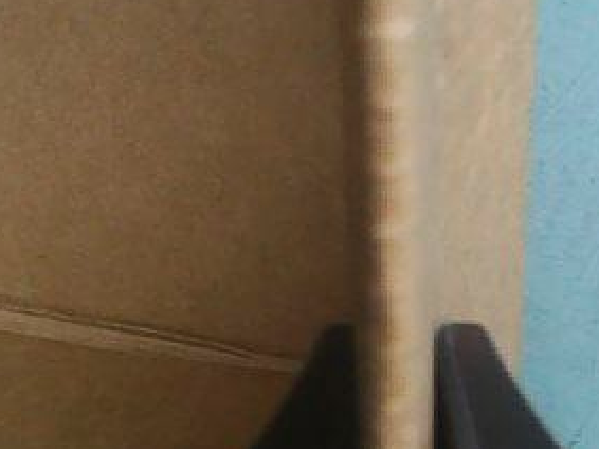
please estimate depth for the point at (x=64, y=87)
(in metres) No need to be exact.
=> Around 0.18m.
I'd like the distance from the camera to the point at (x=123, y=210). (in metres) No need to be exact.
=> About 0.19m.
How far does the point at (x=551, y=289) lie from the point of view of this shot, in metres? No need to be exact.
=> 0.34m, roughly.
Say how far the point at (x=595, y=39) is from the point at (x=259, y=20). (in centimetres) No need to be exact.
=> roughly 21cm
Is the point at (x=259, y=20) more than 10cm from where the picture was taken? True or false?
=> True
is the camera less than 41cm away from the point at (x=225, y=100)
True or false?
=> True
